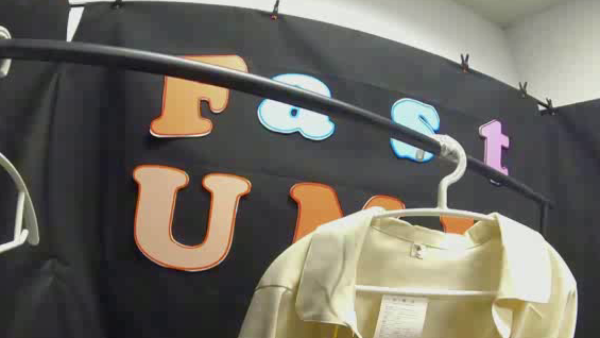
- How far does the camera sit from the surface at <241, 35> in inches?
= 45
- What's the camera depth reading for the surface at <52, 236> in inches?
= 31
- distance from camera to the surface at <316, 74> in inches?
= 46
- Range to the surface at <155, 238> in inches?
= 36
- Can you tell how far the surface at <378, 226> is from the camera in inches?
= 15
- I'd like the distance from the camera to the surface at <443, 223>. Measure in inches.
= 45
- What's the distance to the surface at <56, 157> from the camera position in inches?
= 33
